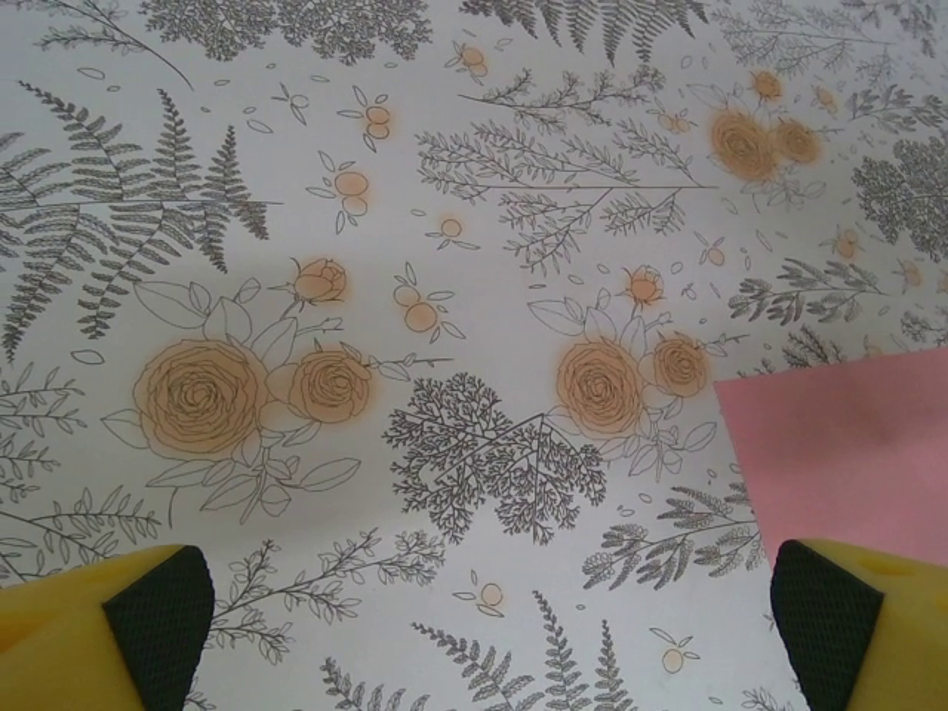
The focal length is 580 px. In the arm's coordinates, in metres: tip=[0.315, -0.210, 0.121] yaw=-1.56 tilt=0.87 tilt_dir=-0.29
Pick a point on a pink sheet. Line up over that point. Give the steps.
Pink sheet: pixel (840, 445)
Going straight down, the gripper lands at: (382, 574)
Offset right in the image ≈ 0.210 m
Offset up in the image ≈ 0.054 m
Image right, in the arm's axes = (cos(yaw), sin(yaw)) = (cos(-1.56), sin(-1.56)) = (0.011, -1.000)
Image up, in the arm's axes = (-sin(yaw), cos(yaw)) = (1.000, 0.011)
Move = offset right · image right + offset up · image up = 0.210 · (0.011, -1.000) + 0.054 · (1.000, 0.011) = (0.056, -0.209) m
Target = tip + move = (0.315, -0.210) + (0.056, -0.209) = (0.371, -0.419) m
Distance to move = √(0.056² + (-0.209)²) = 0.216 m
Lined up before moving (within 0.02 m)? 0.216 ≥ 0.02, so no
